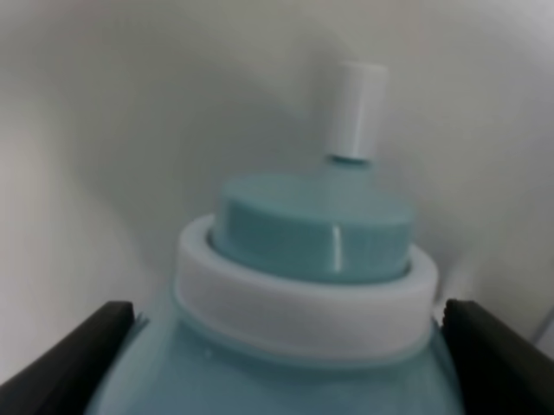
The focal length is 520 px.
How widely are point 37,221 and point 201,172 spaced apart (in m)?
0.054

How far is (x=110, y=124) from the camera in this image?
0.149 meters

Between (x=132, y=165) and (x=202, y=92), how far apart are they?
0.098 feet

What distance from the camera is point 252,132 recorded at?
144 millimetres

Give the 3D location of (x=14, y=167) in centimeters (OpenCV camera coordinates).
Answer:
(-7.7, -1.3, 15.6)

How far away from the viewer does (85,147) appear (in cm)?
15.2

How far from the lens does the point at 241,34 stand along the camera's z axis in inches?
5.43

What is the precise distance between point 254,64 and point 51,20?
0.189 ft

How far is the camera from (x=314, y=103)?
139mm

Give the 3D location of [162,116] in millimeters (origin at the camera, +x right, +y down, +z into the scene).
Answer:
(-32, -26, 146)

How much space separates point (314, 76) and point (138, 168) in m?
0.056

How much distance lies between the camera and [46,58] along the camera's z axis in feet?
0.483

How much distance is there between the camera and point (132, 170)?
151 millimetres

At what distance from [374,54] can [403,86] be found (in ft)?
0.037

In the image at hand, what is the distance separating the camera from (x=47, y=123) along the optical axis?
15.2 cm

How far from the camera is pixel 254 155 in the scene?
0.145 metres

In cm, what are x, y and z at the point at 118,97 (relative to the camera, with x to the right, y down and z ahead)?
(-4.4, -3.2, 14.7)

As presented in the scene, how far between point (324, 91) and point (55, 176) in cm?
8.2
